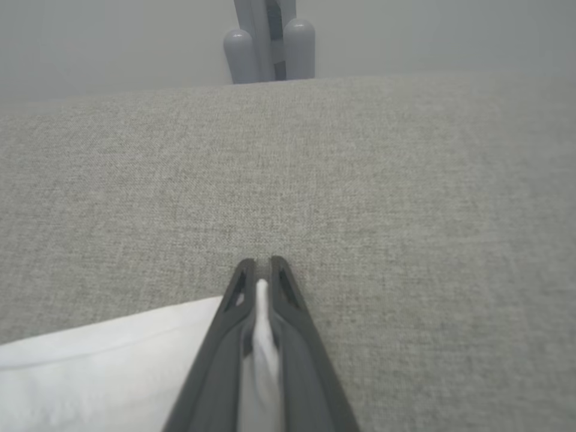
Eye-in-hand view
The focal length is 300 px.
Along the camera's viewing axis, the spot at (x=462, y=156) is 13 cm out.
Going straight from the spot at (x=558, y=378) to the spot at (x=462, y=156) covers 8 cm.
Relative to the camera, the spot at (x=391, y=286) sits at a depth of 10 cm.
